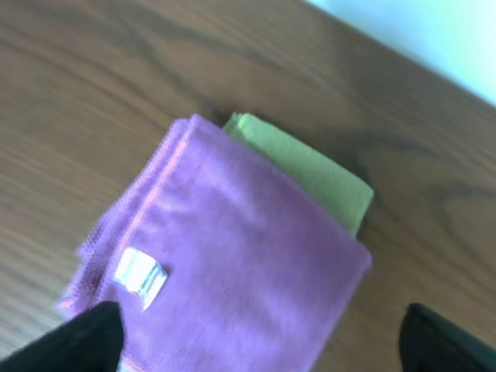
check: width of the white tag < 2 inches? (yes/no) Answer: yes
The green cloth seen at (336, 189) from the white tag seen at (141, 276), distance in inches? A rough figure will do. Answer: roughly 6 inches
I want the one farther from the camera, the green cloth or the white tag. Answer: My answer is the green cloth.
